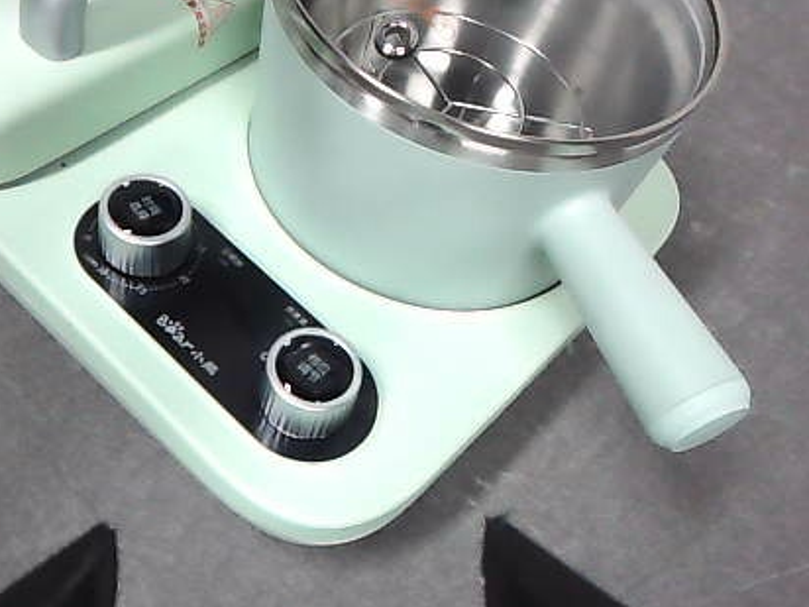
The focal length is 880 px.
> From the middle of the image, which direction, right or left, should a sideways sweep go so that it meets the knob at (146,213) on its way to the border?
left
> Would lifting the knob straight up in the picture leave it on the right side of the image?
no
